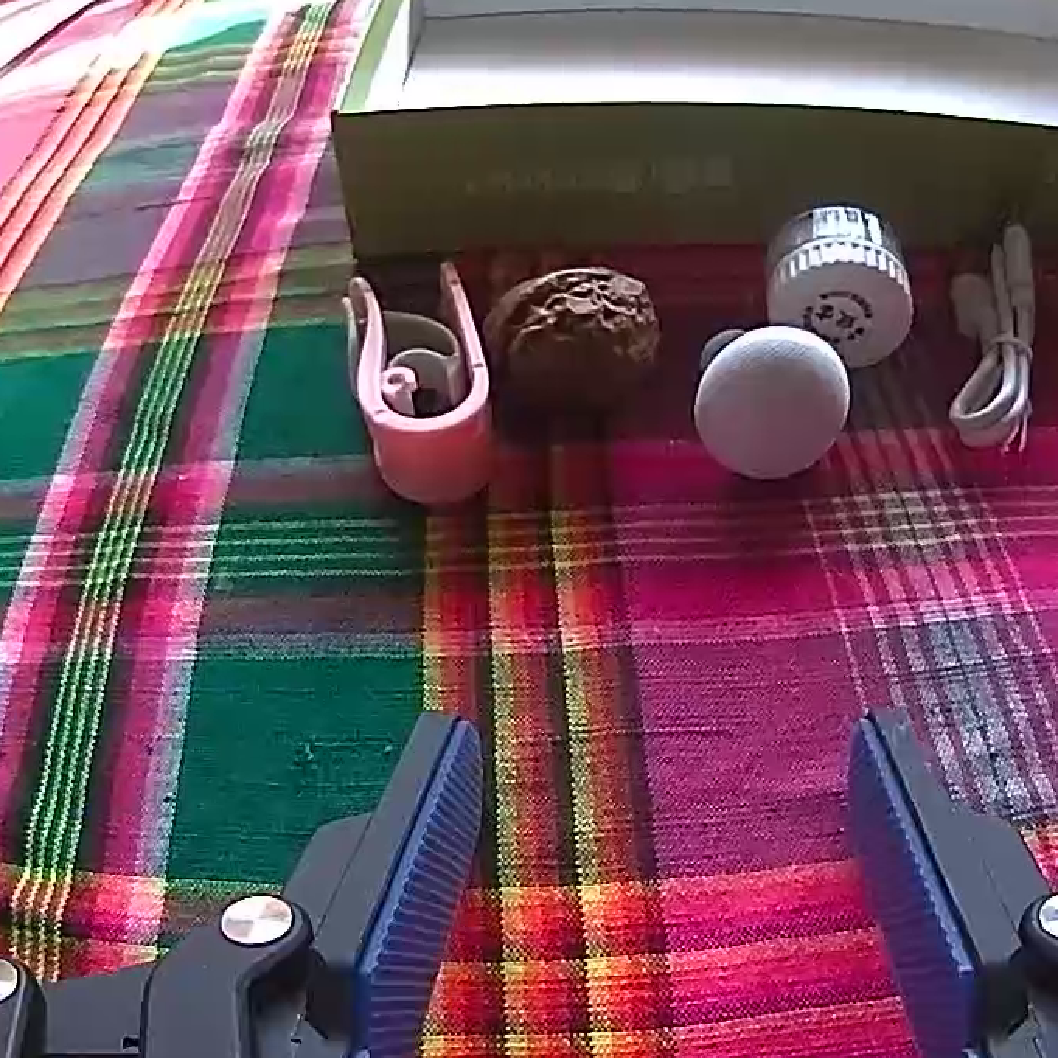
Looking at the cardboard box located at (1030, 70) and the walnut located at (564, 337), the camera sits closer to the walnut.
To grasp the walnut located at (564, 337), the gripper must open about three centimetres.
